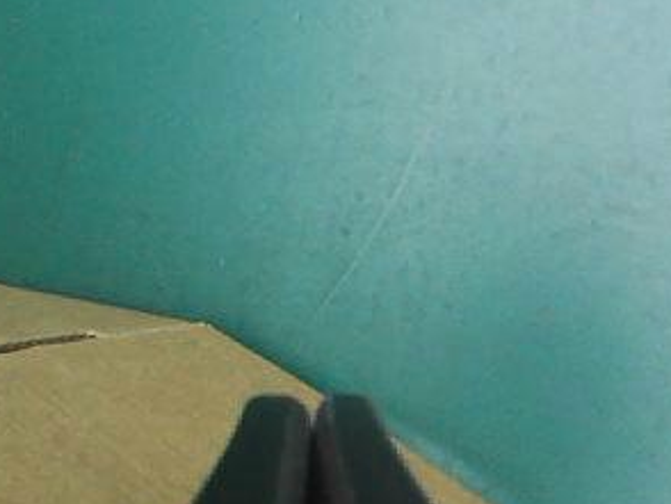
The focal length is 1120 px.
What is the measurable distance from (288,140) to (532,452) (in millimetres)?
97

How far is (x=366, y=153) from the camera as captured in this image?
0.283 m

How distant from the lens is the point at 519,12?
0.276 metres

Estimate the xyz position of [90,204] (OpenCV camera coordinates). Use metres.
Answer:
(-0.065, -0.013, 0.296)

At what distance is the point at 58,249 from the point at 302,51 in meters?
0.083

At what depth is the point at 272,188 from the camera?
0.943 ft

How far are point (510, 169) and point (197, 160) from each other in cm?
8.0

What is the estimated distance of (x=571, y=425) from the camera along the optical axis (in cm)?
27.4

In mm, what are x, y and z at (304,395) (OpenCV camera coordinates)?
(-7, 34, 273)

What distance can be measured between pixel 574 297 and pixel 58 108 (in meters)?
0.142

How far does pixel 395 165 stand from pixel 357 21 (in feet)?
0.126

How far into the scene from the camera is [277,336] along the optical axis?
0.941 feet

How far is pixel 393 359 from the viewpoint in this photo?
0.923ft

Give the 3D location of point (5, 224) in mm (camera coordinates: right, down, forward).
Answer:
(-88, -7, 300)

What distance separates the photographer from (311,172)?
28.5cm

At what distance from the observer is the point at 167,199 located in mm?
292

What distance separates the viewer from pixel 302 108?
28.6cm
